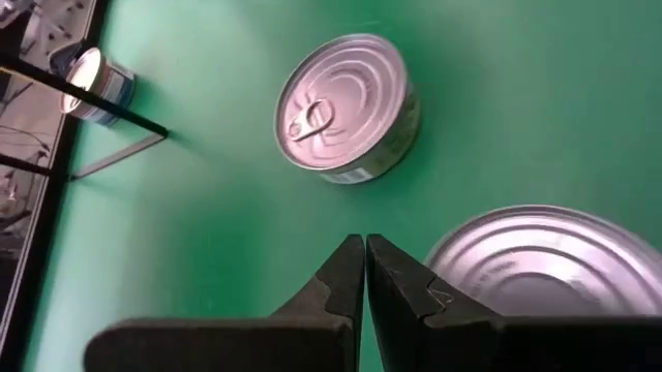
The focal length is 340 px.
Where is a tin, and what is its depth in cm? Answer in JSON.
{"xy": [348, 107], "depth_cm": 18.5}
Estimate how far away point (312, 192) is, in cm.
22.0
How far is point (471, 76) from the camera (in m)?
0.186
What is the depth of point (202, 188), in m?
0.281
